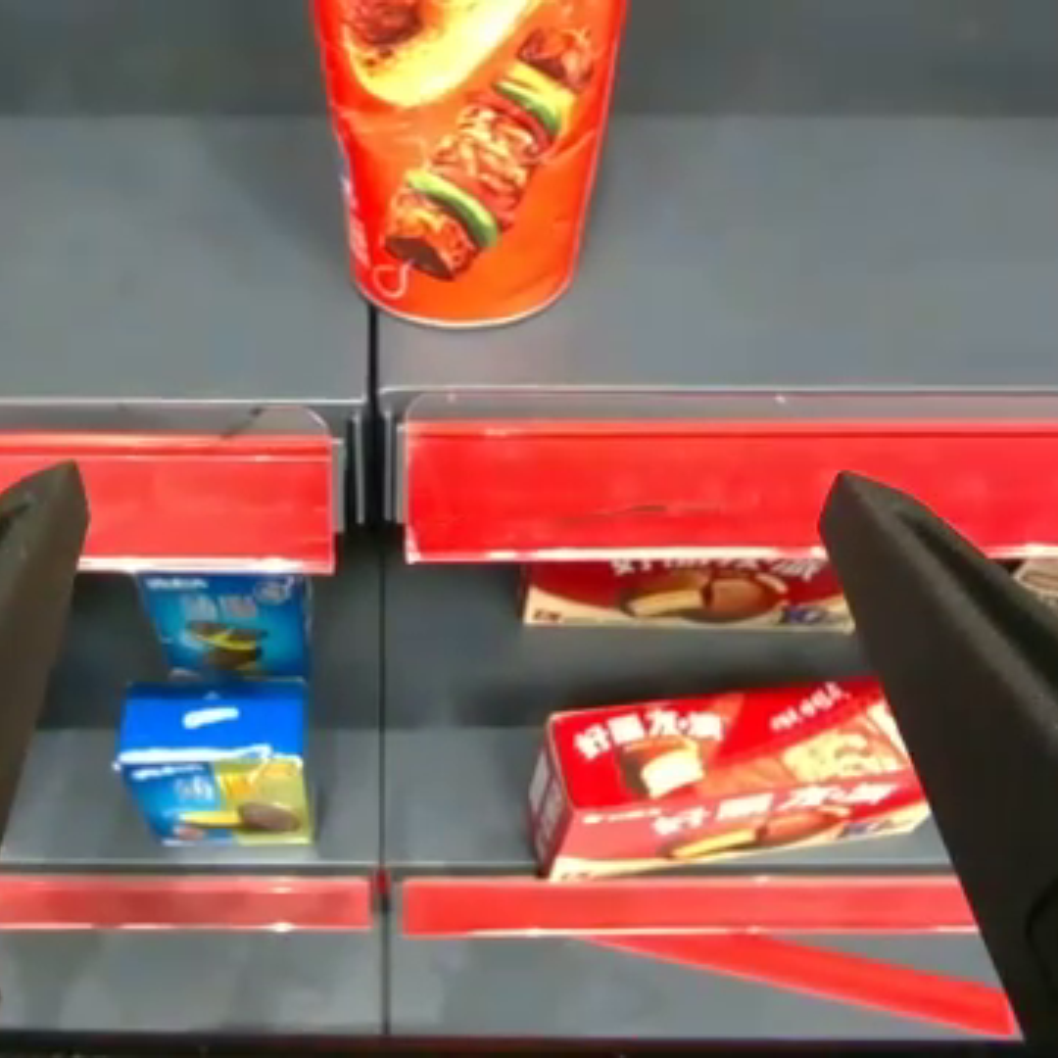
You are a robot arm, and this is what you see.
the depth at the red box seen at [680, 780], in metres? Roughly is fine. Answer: Somewhere near 0.49 m.
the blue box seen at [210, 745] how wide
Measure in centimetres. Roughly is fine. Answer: It measures about 9 cm.
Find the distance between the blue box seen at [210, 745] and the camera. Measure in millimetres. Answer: That's 474 mm.
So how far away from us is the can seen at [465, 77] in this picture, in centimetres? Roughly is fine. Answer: Somewhere near 23 cm.
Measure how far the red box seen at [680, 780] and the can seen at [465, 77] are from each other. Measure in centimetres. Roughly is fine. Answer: About 37 cm apart.
